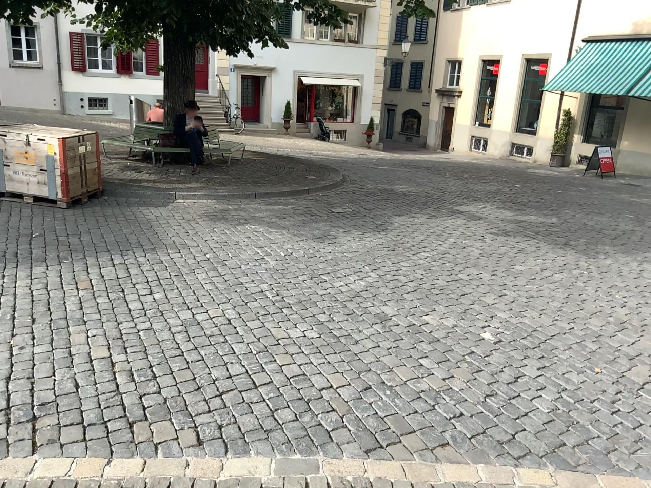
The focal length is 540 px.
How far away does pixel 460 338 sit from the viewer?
453 centimetres

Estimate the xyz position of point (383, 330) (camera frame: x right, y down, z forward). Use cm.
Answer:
(54, 73, 458)

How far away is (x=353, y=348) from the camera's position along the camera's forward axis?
4.25 m

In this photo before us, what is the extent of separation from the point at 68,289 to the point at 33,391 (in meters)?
1.65

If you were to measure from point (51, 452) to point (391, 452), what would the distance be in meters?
1.87

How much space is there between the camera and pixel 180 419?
3279 millimetres

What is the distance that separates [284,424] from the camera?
330cm

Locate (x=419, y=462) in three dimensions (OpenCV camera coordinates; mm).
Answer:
(562, 1234, 3062)

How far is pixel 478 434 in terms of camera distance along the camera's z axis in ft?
11.0

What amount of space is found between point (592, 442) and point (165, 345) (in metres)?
2.98

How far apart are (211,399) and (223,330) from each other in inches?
37.3

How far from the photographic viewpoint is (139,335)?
421 centimetres

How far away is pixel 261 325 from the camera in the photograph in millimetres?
4527

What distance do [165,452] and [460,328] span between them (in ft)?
8.91

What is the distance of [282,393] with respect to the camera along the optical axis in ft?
11.8

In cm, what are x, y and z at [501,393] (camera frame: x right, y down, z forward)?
(126, 104, 378)

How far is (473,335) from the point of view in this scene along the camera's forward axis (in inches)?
180
